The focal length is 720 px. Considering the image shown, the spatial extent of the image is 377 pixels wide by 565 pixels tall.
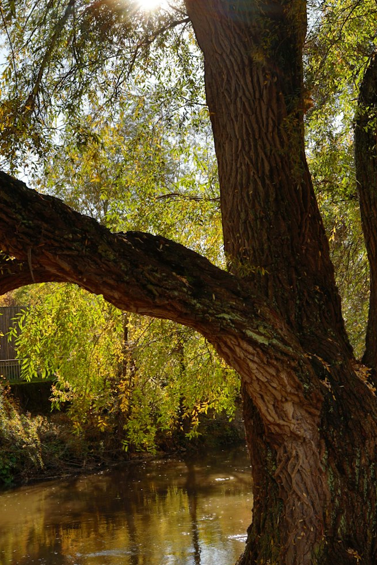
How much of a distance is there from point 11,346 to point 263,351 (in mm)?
20936

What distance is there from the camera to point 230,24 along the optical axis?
748cm

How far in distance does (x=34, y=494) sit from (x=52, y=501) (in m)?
1.10

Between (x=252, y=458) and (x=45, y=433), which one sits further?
(x=45, y=433)

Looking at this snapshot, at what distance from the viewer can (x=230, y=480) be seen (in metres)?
18.9

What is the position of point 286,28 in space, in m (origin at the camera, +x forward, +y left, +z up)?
(7.41, -1.02, 2.64)

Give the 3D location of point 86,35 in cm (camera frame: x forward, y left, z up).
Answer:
(917, 131, 316)

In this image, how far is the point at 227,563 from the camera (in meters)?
12.2

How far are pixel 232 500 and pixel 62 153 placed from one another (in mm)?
10045

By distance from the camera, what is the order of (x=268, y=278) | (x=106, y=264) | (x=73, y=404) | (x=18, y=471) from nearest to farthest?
(x=106, y=264) < (x=268, y=278) < (x=73, y=404) < (x=18, y=471)

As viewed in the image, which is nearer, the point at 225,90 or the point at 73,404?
the point at 225,90

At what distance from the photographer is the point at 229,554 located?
12.7m

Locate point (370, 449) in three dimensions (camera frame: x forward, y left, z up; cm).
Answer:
(662, -166, -153)

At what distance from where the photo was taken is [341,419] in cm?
656

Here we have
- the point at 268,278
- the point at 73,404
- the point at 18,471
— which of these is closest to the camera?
the point at 268,278

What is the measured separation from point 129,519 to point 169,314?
10695mm

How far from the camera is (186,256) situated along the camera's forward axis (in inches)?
257

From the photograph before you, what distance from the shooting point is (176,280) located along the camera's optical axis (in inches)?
242

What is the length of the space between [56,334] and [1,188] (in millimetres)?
6034

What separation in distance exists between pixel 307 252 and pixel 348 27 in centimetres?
395

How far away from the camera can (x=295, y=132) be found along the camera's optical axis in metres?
7.11

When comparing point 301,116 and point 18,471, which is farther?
point 18,471

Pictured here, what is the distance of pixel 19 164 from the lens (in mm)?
7710
